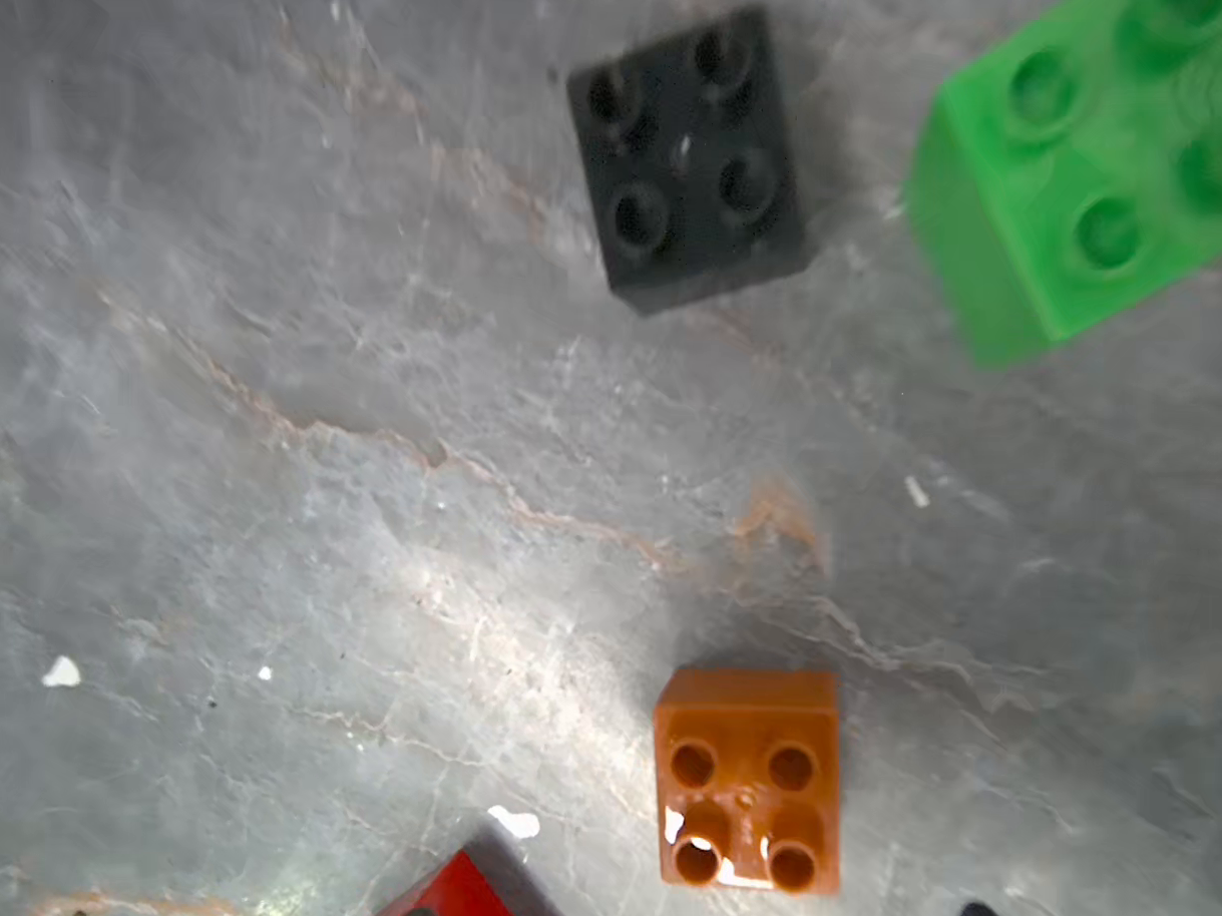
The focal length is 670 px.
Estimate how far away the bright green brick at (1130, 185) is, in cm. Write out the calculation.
Actual span ≈ 3.1 cm
Edge pixels: (1037, 20), (1182, 277)
Span in the image = √((1182 − 1037)² + (277 − 20)²) = 295 px
Depth = focal length × actual span ÷ span in the image = 670 × 3.1 ÷ 295 = 7.0 cm
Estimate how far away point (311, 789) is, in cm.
15.4
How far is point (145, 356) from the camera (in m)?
0.144
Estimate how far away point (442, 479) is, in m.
0.137
